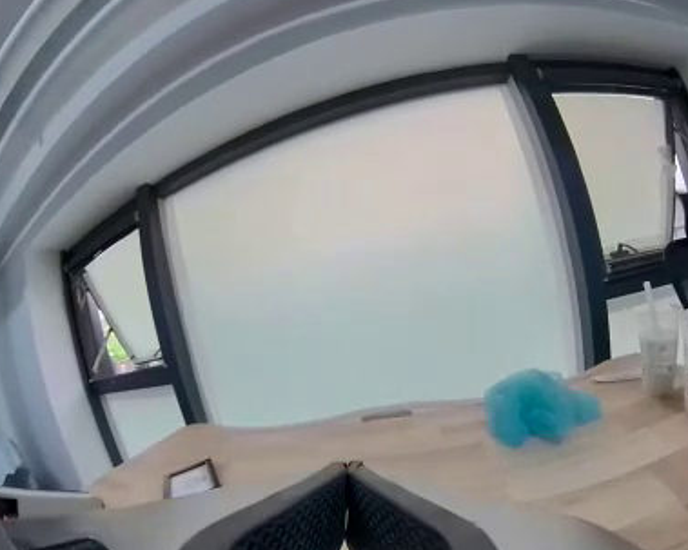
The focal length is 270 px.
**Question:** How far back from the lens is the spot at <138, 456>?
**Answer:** It's 53 cm away.

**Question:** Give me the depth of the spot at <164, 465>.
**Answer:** It's about 47 cm away.

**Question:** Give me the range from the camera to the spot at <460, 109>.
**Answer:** The camera is 94 cm from the spot at <460, 109>.

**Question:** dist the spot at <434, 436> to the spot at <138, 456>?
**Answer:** It's about 75 cm.

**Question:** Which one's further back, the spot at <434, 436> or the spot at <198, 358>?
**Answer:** The more distant is the spot at <198, 358>.

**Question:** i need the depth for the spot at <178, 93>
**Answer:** It's about 80 cm away.

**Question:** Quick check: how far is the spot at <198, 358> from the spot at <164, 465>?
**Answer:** My estimate is 70 cm.

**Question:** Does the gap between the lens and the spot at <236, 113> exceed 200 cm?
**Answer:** No.

